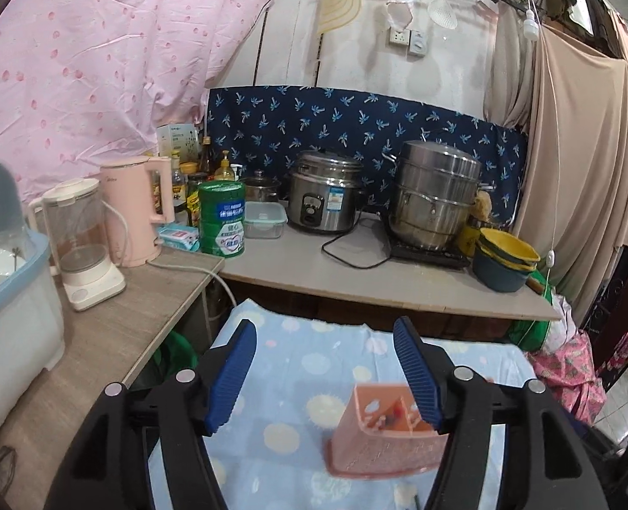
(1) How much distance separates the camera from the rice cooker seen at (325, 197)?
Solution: 82.6 cm
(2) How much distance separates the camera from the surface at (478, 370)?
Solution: 44.2 cm
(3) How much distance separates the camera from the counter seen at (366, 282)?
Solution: 67.0 cm
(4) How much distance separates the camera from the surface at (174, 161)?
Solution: 77.6 cm
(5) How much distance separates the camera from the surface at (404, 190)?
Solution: 76.1 cm
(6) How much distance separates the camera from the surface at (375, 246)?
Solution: 87.1 cm
